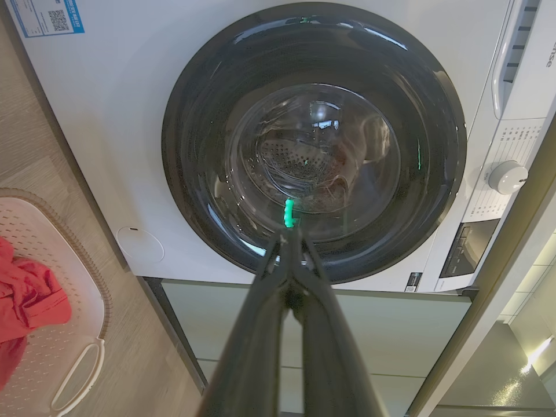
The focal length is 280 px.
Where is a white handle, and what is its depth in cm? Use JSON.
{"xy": [97, 343], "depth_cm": 43.1}
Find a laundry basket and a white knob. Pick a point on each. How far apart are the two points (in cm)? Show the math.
Laundry basket: pixel (6, 212), depth ≈ 34.7 cm
White knob: pixel (508, 177), depth ≈ 42.4 cm
Gap in the image plane ≈ 69.8 cm
Depth gap = 42.4 - 34.7 = 7.7 cm
Straight-line distance = √(gap in the image plane² + depth gap²) = √(69.8² + 7.7²) = 70.2 cm
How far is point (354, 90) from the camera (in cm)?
40.0
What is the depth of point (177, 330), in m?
0.87
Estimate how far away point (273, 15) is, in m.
0.34
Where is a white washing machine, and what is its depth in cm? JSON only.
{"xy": [357, 108], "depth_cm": 42.1}
